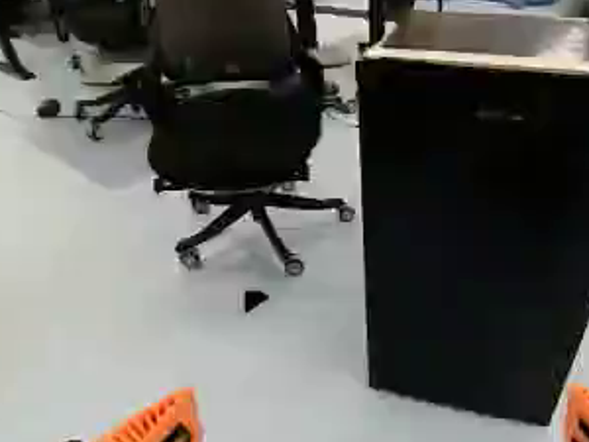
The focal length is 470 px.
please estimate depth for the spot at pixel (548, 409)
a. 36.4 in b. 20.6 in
a
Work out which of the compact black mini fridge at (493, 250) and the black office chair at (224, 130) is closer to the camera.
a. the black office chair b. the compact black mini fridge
b
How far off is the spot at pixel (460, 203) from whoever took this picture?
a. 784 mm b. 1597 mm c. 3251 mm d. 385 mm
a
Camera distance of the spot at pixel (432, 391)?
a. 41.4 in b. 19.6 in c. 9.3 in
a
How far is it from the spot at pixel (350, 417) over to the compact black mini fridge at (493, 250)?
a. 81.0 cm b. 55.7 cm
b
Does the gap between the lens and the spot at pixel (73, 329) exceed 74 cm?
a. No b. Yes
b
